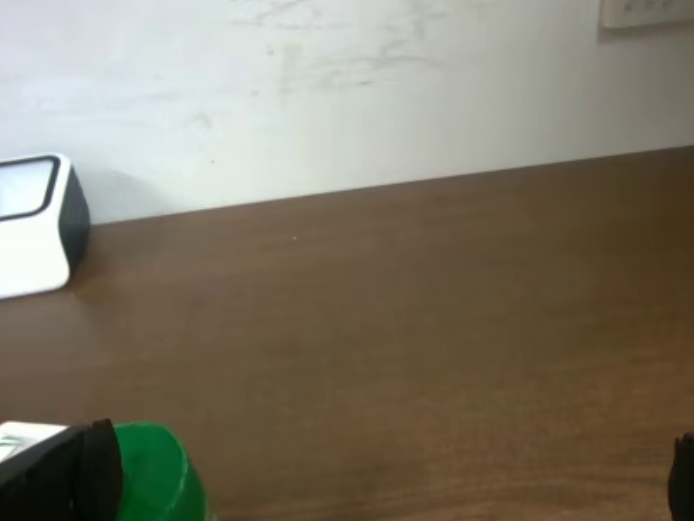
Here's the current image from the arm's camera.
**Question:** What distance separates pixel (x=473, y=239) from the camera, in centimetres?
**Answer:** Its depth is about 50.5 centimetres.

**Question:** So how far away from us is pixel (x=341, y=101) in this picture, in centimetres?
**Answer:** Approximately 58.5 centimetres.

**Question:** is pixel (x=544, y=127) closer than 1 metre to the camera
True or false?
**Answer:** True.

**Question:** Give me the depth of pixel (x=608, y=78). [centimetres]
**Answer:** Somewhere near 59.2 centimetres.

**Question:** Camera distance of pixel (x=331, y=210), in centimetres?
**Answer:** The depth is 59.6 centimetres.

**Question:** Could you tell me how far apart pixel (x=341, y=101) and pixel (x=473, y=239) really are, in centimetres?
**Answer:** ~20.6 centimetres

